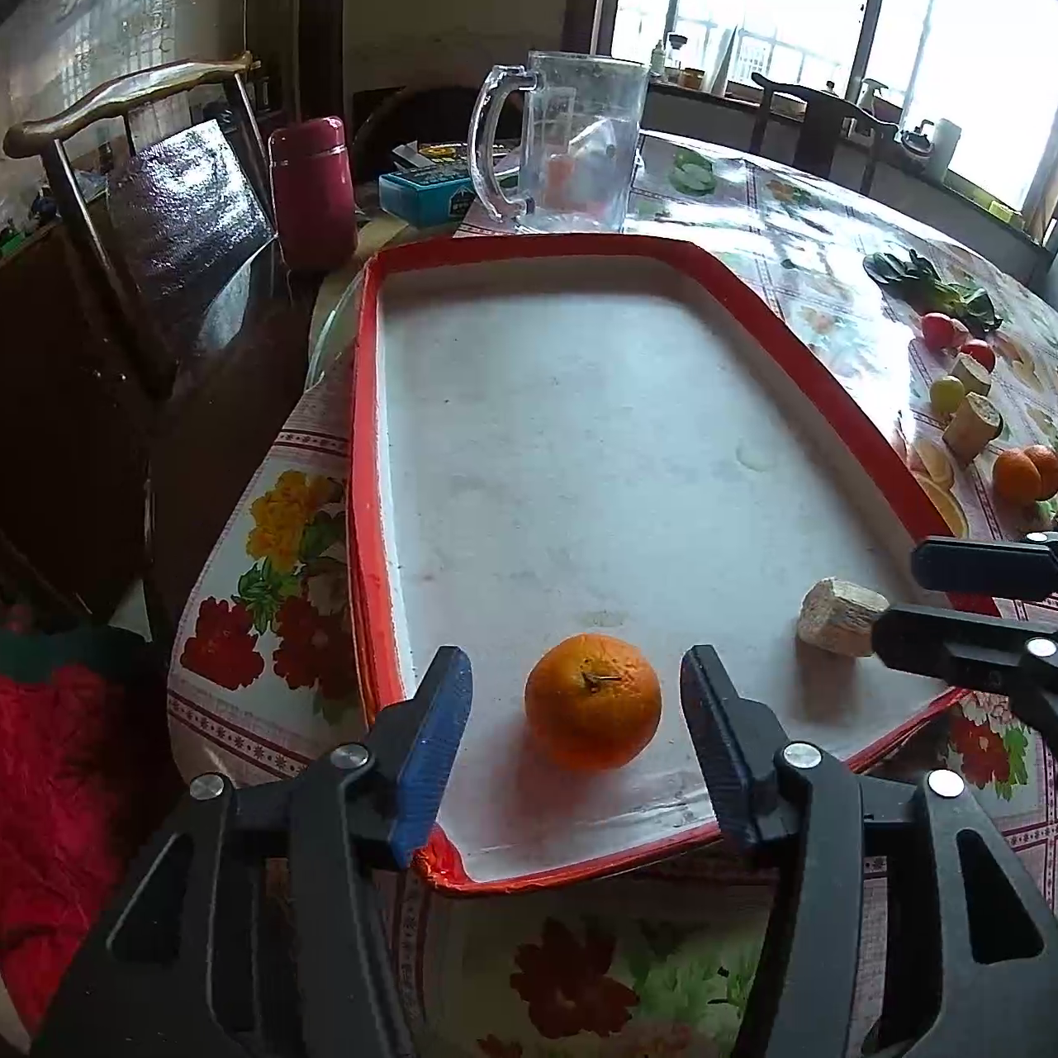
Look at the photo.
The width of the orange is 0.034 m.
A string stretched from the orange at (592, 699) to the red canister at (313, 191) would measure 0.416 m.
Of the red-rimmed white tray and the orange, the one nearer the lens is the orange.
